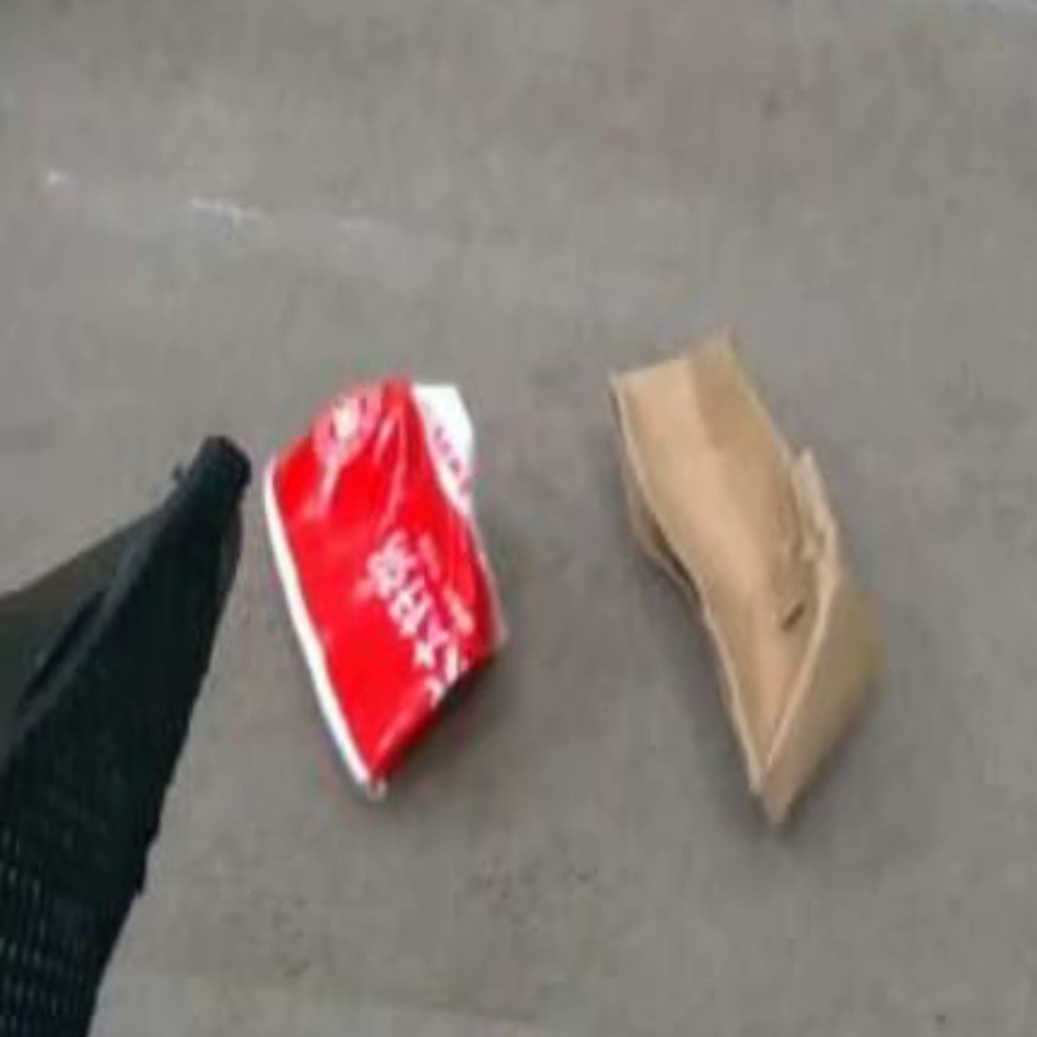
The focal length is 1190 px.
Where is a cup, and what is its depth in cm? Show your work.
Position in the image: (382, 575)
Edges: (355, 386), (410, 749)
Size in pixels = √((410 - 355)² + (749 - 386)²) = 367 px
Physical size ≈ 15.3 cm
Distance = focal length · physical size / size in pixels = 1190 · 15.3 / 367 = 49.6 cm
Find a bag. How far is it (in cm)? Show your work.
Position in the image: (741, 570)
Edges: (666, 358), (836, 749)
Size in pixels = √((836 - 666)² + (749 - 358)²) = 426 px
Physical size ≈ 18.6 cm
Distance = focal length · physical size / size in pixels = 1190 · 18.6 / 426 = 52.0 cm
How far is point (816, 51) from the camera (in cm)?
94.4
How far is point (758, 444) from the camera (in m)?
0.557
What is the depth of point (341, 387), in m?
0.641
